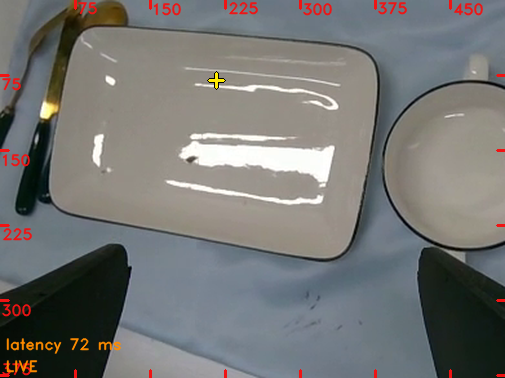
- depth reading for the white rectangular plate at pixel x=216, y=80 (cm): 39
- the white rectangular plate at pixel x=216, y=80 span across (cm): 15
